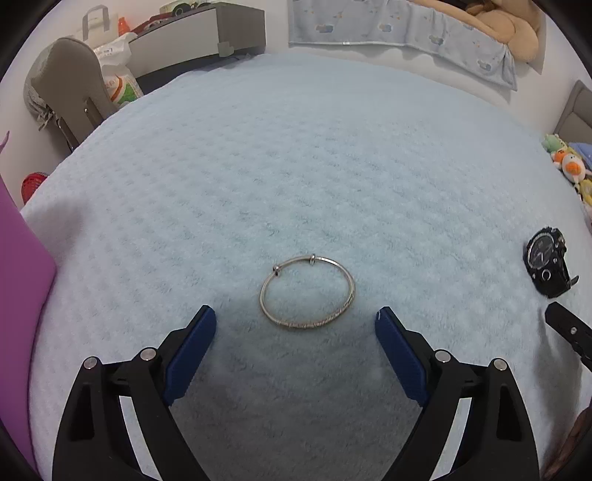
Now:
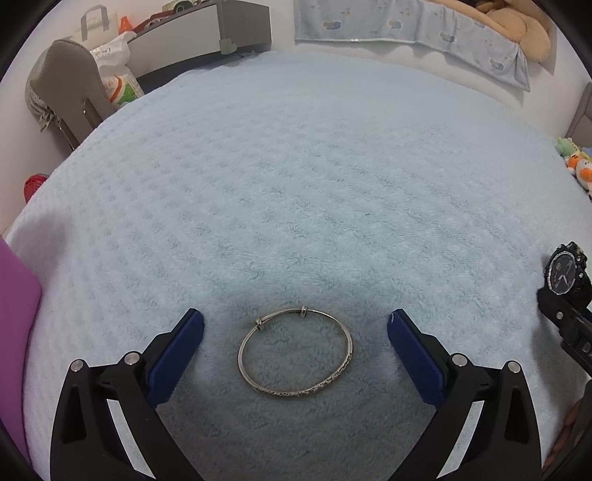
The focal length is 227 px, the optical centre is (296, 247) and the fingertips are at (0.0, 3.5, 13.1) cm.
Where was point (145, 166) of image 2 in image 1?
[162, 155]
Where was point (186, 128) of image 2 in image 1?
[195, 124]
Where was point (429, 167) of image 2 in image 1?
[412, 156]
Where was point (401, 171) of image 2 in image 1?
[388, 158]
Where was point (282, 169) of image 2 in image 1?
[287, 157]
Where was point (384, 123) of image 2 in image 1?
[373, 119]
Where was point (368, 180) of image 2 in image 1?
[359, 165]
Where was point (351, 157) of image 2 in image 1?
[345, 147]
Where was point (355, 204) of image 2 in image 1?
[349, 184]
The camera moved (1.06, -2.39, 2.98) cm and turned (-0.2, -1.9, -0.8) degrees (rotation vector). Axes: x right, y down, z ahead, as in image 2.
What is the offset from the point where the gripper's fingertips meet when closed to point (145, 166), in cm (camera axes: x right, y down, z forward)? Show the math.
In image 1: (162, 155)
Lens distortion: too large to triangulate
Estimated depth ~ 19.4 cm
Right of the camera ~ -16.3 cm
Down from the camera ~ -8.7 cm
From the fingertips = (right, down, depth) - fingertips = (-16.3, -8.7, 19.4) - (0.0, 3.5, 13.1) = (-16.3, -12.2, 6.3) cm
Would closing now pinch that exact spot? no
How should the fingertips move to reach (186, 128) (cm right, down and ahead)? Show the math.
In image 1: (195, 124)
Lens distortion: too large to triangulate
Estimated depth ~ 23.9 cm
Right of the camera ~ -14.2 cm
Down from the camera ~ -15.3 cm
From the fingertips = (right, down, depth) - fingertips = (-14.2, -15.3, 23.9) - (0.0, 3.5, 13.1) = (-14.2, -18.8, 10.8) cm
Would closing now pinch that exact spot? no
